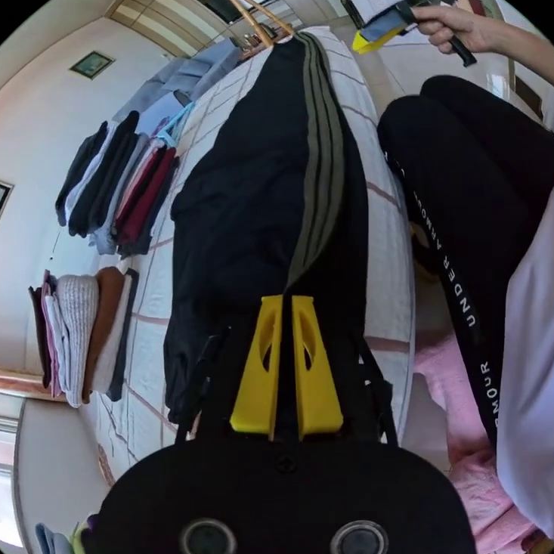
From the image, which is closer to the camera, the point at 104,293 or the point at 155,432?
the point at 155,432

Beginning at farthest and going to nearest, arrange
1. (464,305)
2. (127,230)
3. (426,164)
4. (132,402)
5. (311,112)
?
(127,230), (132,402), (311,112), (426,164), (464,305)

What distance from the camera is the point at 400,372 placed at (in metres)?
0.242

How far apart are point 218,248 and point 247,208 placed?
0.266 ft

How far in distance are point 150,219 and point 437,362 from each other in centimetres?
93.8

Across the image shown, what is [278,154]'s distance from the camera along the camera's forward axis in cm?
34.7

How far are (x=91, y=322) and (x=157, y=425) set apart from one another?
370 mm

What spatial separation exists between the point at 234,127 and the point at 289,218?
0.397m

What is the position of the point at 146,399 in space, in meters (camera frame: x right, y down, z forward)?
(-0.349, 0.313, 0.434)

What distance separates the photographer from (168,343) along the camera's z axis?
340 millimetres

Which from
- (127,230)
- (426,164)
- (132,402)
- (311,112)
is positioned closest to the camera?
(426,164)

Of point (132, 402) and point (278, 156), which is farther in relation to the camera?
point (132, 402)

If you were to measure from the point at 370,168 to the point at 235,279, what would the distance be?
285mm

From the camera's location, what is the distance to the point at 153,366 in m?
0.440

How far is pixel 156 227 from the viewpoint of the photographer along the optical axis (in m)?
0.673

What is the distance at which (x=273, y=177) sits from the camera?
0.333 metres

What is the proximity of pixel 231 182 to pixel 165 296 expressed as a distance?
0.311 m

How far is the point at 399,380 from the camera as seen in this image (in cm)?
23.8

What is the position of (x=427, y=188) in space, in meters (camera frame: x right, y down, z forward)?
(0.243, -0.151, 0.279)

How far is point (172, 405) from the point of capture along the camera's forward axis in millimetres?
265

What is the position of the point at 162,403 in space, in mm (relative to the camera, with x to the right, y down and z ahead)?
(-262, 279, 383)

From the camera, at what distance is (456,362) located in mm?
308

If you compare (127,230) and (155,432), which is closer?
(155,432)
